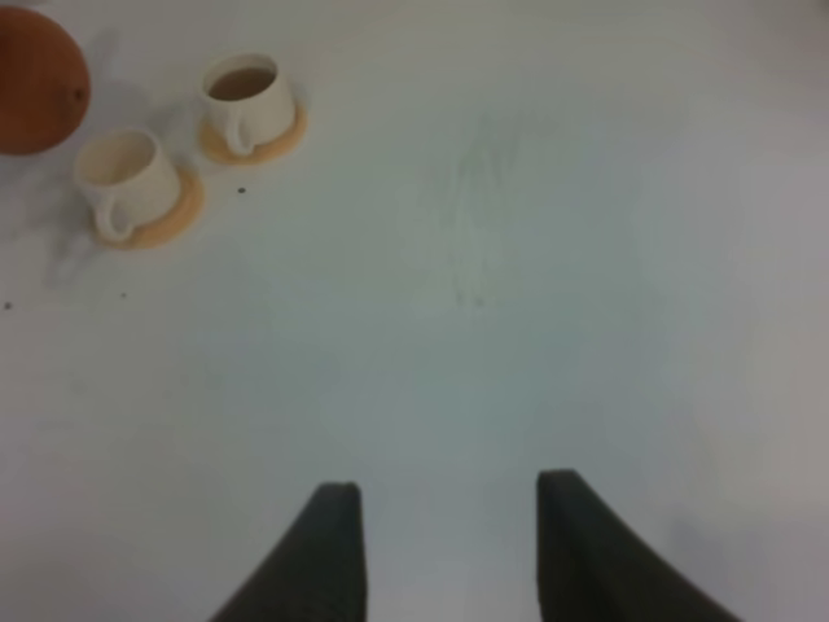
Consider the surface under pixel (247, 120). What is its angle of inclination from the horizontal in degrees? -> 86
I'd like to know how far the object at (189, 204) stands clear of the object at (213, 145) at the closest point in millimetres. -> 23
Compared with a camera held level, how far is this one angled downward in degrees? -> 52
